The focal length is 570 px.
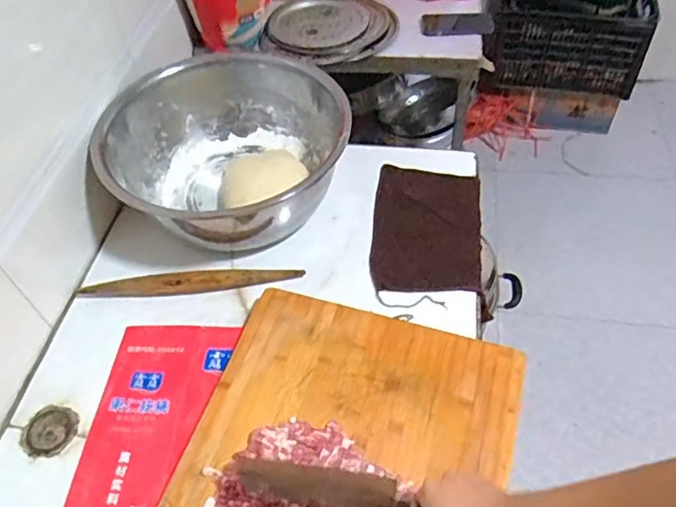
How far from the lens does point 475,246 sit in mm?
906

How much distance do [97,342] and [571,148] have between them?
6.079 feet

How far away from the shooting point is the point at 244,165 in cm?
97.0

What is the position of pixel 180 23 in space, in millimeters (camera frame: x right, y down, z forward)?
(-324, -474, 1174)

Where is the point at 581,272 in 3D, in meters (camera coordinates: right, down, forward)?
(0.734, 0.056, 1.714)

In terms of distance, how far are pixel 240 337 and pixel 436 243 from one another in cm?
34.6

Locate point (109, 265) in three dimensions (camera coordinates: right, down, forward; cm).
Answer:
(-36.4, 1.9, 90.6)

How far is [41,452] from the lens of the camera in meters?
0.721

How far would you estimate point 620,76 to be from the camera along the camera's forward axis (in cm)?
197.9

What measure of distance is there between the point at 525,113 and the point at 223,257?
1.630m

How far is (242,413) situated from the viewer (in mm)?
697

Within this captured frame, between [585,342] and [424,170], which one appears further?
[585,342]

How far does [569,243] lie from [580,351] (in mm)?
392

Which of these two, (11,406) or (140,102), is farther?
(140,102)

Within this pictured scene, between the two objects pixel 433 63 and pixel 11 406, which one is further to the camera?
pixel 433 63

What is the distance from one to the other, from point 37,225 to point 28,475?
0.372 meters

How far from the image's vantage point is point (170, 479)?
67.0 cm

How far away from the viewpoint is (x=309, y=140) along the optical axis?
105.7 centimetres

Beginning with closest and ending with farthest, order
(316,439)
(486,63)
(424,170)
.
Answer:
(316,439)
(424,170)
(486,63)

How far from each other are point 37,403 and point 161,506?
251mm

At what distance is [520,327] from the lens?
62.23 inches

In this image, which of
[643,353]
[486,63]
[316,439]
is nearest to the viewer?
[316,439]

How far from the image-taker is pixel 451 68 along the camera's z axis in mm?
1207
